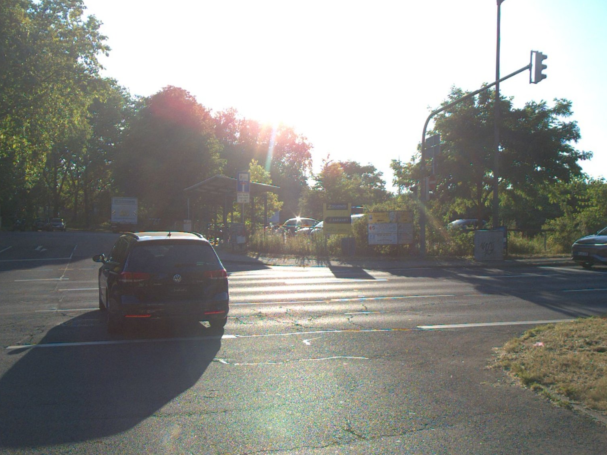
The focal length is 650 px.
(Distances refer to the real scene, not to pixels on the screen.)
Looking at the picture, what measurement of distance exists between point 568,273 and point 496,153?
6.53m

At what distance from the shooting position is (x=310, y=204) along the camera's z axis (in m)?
78.7

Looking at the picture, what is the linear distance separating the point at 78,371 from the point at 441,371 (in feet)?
13.2

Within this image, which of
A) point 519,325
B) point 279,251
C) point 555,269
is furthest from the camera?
point 279,251

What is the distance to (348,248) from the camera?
27.0 m

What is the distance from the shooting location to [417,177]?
29.8 m

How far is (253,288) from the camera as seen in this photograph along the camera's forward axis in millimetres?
16720

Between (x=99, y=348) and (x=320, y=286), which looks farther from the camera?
(x=320, y=286)

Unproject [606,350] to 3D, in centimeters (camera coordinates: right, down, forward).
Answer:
(363, 140, 783)

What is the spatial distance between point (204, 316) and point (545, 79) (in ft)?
45.8

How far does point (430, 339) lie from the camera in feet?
30.7

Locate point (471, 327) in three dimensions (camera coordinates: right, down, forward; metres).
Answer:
(2.72, 1.55, 10.56)

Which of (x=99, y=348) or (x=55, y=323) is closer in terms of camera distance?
(x=99, y=348)

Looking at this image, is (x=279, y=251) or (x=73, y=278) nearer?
(x=73, y=278)

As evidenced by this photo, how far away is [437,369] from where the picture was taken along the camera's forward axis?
7291mm

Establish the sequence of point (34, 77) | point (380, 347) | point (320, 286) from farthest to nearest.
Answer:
point (34, 77)
point (320, 286)
point (380, 347)

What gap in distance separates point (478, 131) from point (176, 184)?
4152 cm

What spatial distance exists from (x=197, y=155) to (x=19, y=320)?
54298 mm

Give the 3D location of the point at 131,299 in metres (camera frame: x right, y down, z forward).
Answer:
(-2.29, 0.92, 8.60)

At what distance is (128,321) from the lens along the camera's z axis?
852 cm

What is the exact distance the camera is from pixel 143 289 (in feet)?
28.2

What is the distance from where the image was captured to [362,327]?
10.5m

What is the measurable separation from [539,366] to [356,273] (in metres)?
14.2
